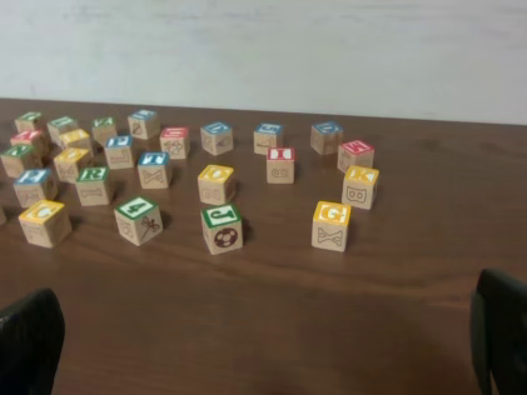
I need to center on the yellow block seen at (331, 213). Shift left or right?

Should be right.

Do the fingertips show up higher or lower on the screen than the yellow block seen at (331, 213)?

In the picture, the fingertips appear lower than the yellow block seen at (331, 213).

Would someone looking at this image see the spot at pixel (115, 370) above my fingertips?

No.

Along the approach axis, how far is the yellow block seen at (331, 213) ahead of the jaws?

Roughly 9.3 inches ahead of the tips.

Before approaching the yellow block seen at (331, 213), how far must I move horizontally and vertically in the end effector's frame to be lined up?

Shift 2.5 inches right and 4.4 inches down.

